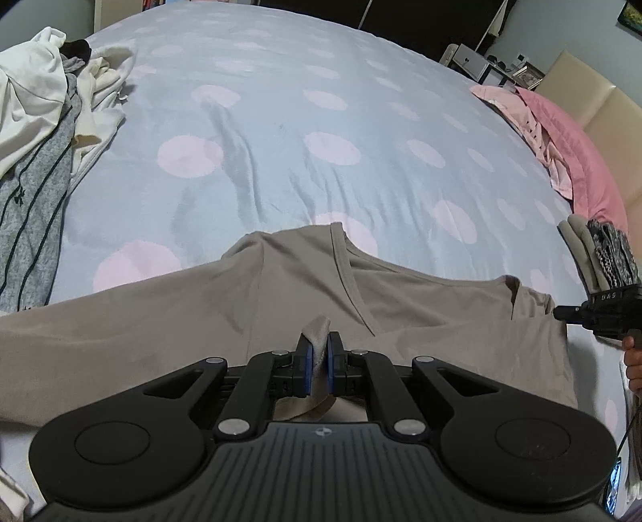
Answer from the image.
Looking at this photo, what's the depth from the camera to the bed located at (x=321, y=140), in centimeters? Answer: 35 centimeters
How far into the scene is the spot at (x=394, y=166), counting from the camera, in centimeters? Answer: 37 centimeters
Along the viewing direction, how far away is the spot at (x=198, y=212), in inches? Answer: 9 inches
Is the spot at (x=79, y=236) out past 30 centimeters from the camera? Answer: no
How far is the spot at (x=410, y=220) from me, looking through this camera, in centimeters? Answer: 32 centimeters
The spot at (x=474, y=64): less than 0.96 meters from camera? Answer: no
